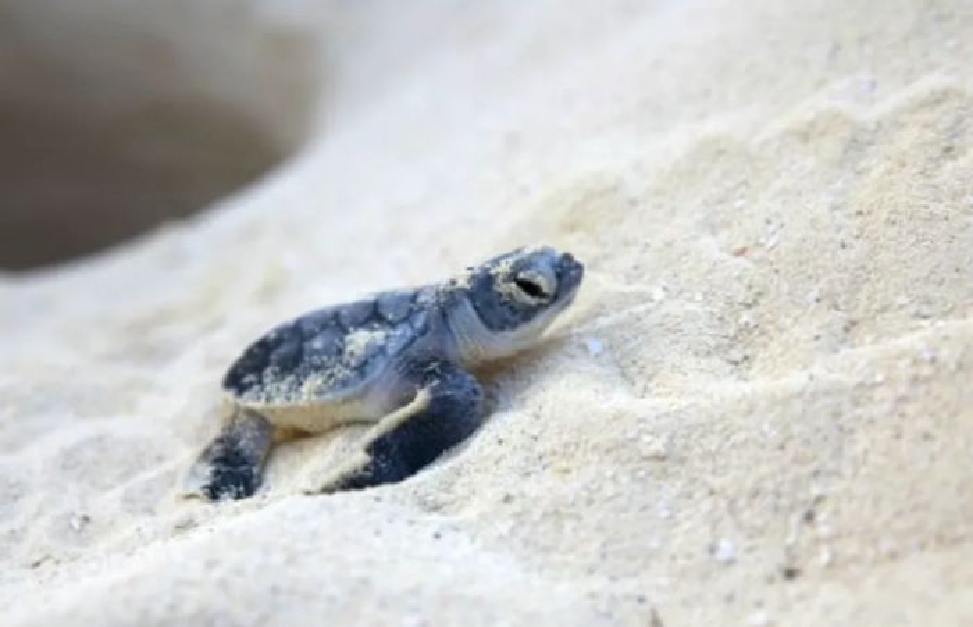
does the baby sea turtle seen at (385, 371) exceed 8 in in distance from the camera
yes
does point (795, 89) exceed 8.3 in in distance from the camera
yes
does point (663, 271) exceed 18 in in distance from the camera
no
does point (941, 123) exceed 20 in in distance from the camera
no
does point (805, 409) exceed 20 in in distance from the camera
no
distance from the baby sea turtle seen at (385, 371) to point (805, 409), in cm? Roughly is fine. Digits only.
8
